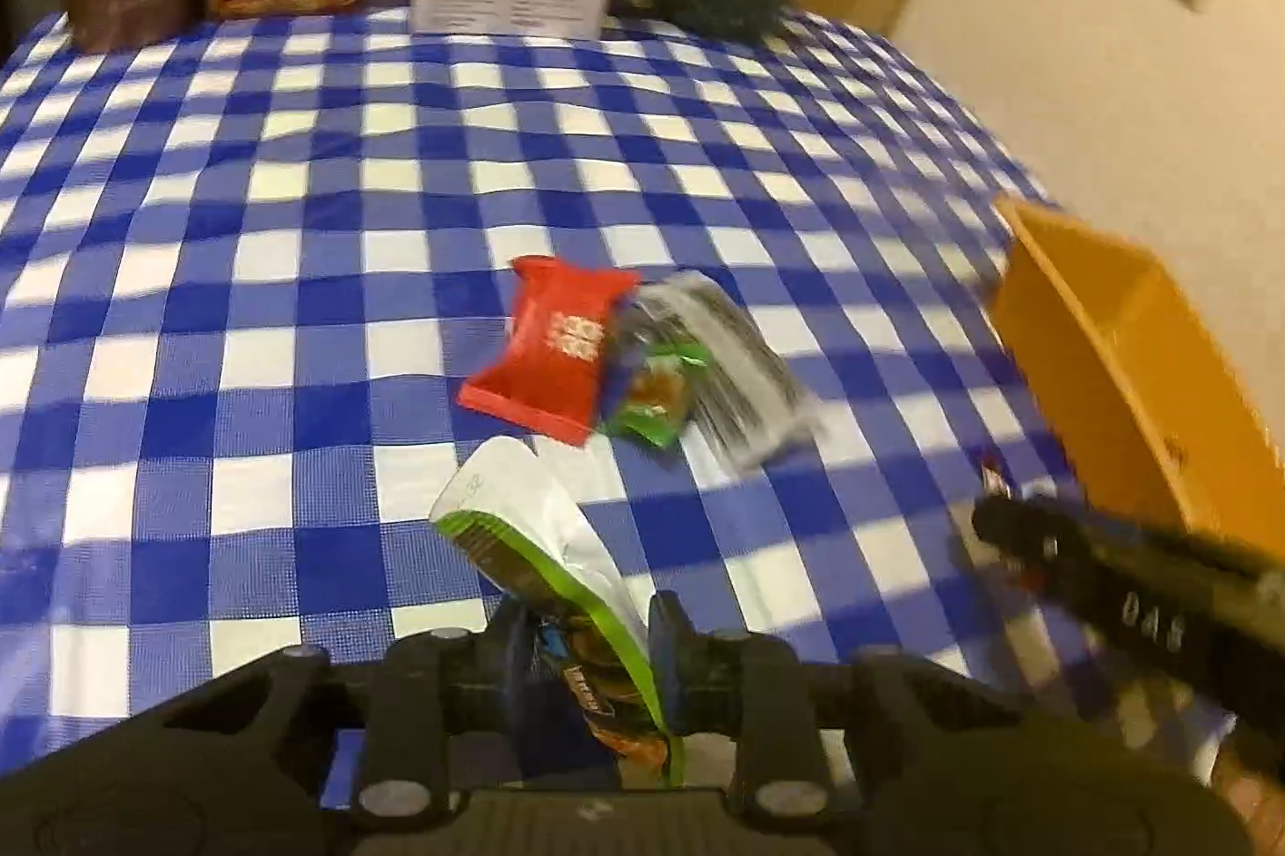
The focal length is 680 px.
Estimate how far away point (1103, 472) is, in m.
0.266
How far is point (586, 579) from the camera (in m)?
0.139
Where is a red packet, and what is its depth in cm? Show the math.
Position in the image: (544, 384)
Opposite edges: (521, 423), (573, 266)
Size in the image = sqrt((573 - 521)^2 + (423 - 266)^2) = 165 px
Physical size ≈ 6.2 cm
Distance = focal length * physical size / size in the image = 680 * 6.2 / 165 = 25.6 cm
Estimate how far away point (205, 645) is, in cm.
16.8
